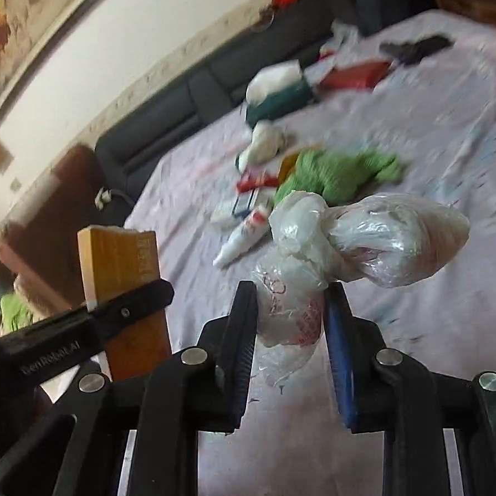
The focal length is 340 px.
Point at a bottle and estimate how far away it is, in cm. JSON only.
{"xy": [245, 236], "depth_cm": 40.7}
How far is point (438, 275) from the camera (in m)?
0.256
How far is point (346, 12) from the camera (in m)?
1.380
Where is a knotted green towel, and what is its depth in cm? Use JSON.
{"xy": [328, 173], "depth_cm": 36.1}
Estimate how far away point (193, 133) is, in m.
1.736
